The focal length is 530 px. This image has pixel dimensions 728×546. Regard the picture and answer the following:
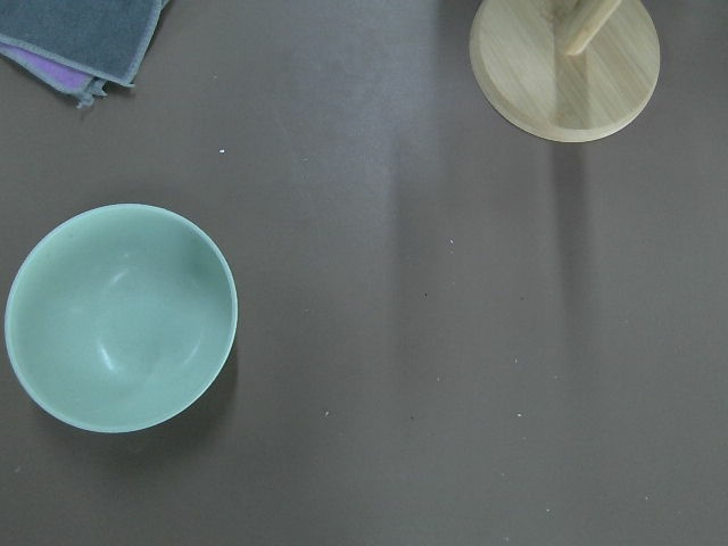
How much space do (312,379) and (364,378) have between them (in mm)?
36

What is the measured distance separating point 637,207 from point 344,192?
223 millimetres

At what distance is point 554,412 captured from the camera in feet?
1.209

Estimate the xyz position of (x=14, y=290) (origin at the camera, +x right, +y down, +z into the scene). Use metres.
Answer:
(-0.207, 0.011, 0.309)

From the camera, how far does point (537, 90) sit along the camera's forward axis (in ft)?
1.315

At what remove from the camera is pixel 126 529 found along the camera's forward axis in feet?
1.119

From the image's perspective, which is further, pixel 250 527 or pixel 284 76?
pixel 284 76

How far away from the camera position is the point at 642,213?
398mm

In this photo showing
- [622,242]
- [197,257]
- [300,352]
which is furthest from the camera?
[622,242]

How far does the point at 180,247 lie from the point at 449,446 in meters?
0.225

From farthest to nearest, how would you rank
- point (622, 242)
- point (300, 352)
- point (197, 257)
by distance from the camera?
point (622, 242) → point (300, 352) → point (197, 257)

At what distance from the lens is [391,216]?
38.8cm

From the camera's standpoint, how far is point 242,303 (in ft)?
1.221

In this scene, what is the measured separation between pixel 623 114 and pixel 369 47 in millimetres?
203

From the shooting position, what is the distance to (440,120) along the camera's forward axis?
404mm

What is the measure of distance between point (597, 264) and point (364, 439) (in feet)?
0.696

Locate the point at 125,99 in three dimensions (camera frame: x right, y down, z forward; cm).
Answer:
(-18.0, -12.9, 39.5)

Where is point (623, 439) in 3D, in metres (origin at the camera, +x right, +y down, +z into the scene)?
(0.181, 0.118, 0.367)

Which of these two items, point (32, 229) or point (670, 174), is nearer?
point (32, 229)

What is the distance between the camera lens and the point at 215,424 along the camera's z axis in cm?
35.6

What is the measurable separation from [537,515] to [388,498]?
0.334 ft

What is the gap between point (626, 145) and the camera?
1.337ft

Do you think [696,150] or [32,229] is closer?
[32,229]
